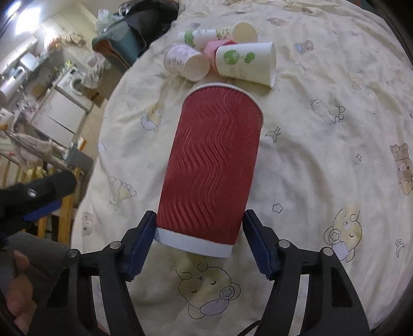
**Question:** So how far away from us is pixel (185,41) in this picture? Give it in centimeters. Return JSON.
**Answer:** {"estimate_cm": 26.5}

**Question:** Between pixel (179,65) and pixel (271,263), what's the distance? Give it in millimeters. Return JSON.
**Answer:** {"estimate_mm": 288}

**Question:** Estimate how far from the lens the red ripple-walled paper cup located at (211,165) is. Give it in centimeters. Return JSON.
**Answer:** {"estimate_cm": 9.9}

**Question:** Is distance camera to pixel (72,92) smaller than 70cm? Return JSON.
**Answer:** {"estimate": false}

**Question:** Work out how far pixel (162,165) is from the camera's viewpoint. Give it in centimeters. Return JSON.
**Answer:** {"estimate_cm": 21.0}

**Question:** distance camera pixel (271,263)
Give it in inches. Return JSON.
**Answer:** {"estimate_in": 2.4}

